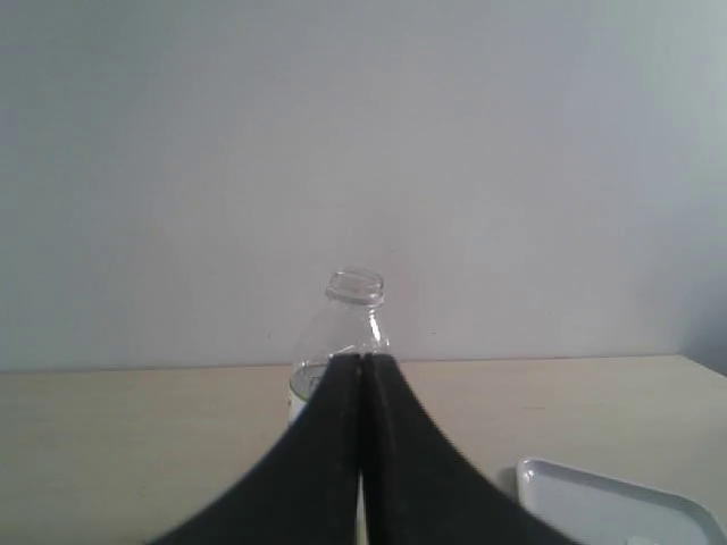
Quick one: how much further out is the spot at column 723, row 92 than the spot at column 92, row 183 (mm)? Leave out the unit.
332

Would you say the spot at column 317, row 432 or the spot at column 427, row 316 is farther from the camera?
spot at column 427, row 316

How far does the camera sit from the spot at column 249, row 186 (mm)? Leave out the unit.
654

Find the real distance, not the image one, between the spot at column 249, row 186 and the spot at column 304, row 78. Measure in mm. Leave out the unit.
140

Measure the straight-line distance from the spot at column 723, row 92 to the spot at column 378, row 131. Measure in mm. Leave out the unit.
615

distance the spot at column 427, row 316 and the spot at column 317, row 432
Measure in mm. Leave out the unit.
737

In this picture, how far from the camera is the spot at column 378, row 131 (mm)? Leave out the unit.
702

